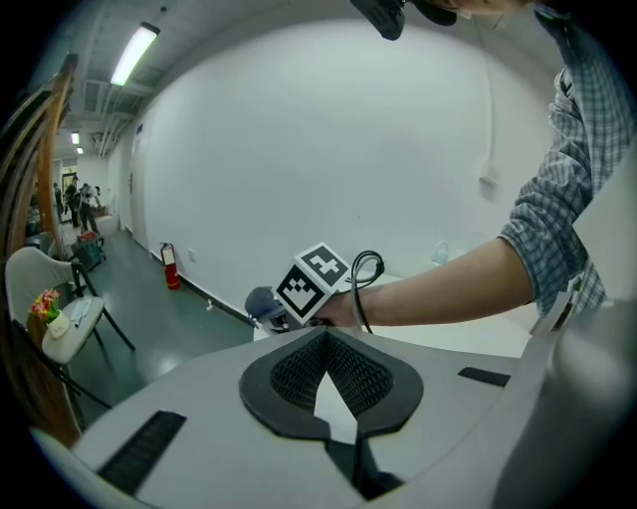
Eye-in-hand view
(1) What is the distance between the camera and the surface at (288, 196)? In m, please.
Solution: 0.680 meters.
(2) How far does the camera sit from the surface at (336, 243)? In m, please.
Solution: 0.677 meters.
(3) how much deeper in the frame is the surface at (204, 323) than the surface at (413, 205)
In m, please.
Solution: 0.415 meters.
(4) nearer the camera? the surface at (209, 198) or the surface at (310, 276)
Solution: The surface at (310, 276).
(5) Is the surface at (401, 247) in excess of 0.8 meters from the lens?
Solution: No.
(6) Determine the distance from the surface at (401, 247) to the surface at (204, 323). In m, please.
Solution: 1.455 meters.
